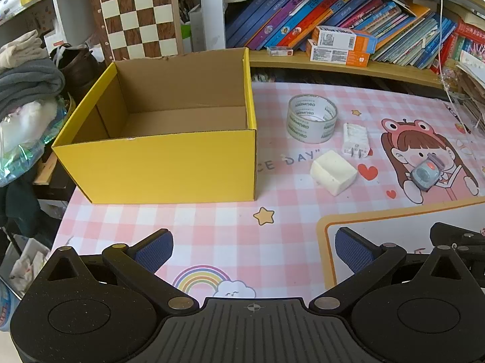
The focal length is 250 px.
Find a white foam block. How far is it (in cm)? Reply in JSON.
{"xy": [331, 170], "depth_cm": 31.5}
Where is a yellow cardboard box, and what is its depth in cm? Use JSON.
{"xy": [149, 152], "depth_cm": 23.7}
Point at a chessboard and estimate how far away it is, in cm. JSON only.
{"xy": [134, 1], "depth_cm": 29.3}
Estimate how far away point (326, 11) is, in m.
0.454
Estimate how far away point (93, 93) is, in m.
0.298
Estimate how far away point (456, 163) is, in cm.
36.9
